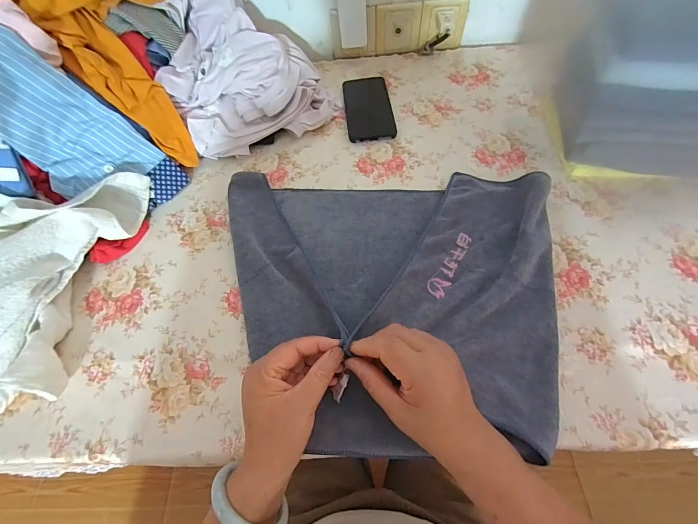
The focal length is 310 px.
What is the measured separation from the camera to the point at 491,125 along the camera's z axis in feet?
1.689

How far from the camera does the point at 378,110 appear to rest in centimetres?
53.9

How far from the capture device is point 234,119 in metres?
0.504

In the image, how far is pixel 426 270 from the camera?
0.377m

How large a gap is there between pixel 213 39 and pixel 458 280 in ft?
1.796

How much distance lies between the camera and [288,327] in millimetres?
369

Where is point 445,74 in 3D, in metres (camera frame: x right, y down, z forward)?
(0.181, -0.352, 0.590)

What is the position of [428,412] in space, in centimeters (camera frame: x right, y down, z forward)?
(6.4, 12.0, 25.1)

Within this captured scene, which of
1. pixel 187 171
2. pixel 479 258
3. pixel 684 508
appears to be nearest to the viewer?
pixel 479 258

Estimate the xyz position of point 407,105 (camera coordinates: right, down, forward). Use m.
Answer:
(0.102, -0.275, 0.553)

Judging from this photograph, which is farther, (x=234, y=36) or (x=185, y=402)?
(x=234, y=36)

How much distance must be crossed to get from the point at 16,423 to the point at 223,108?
1.565 feet

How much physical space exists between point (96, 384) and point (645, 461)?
1.313m

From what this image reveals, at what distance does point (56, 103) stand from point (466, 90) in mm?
608

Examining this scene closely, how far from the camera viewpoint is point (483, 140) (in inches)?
19.68

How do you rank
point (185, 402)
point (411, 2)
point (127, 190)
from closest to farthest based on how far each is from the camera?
point (185, 402) < point (127, 190) < point (411, 2)

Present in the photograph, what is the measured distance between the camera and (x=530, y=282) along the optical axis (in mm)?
366

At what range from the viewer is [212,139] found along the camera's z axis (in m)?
0.498

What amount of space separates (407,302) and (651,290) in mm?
284

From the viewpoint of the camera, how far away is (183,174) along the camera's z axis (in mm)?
496

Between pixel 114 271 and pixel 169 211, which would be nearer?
pixel 114 271

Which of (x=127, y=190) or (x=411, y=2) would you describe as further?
(x=411, y=2)

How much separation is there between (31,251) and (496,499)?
1.825ft
